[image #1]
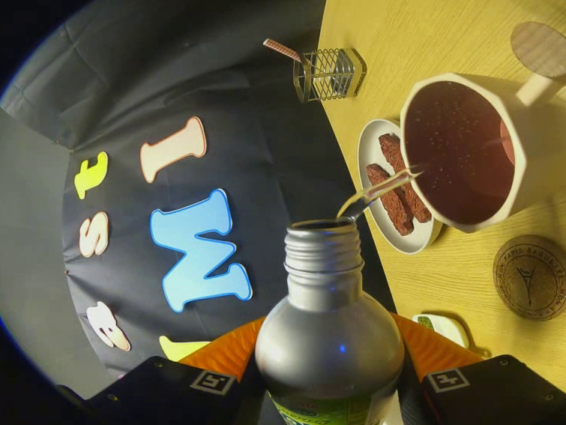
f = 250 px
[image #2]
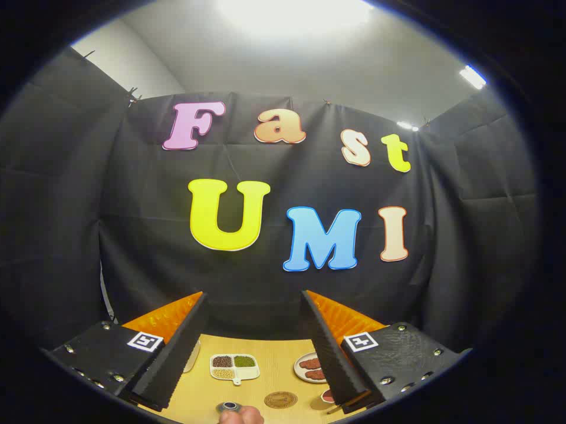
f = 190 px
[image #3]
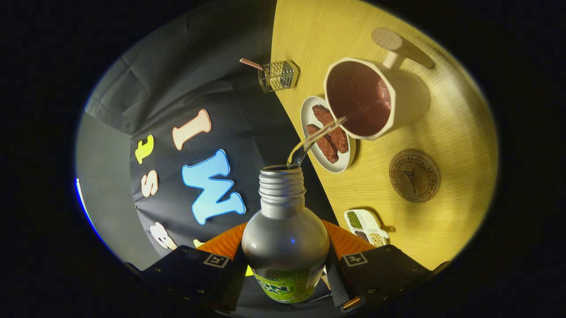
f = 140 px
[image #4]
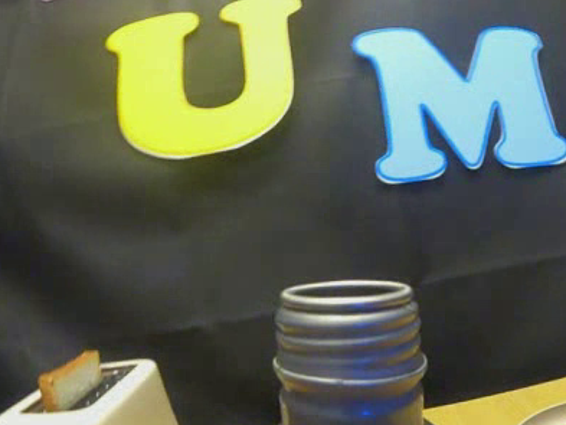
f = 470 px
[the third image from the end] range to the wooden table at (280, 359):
479 mm
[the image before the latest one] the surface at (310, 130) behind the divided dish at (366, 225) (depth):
87 mm
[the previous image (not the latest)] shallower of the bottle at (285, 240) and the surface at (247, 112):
the bottle at (285, 240)
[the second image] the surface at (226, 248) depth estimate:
683 mm
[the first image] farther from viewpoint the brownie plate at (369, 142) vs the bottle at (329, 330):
the brownie plate
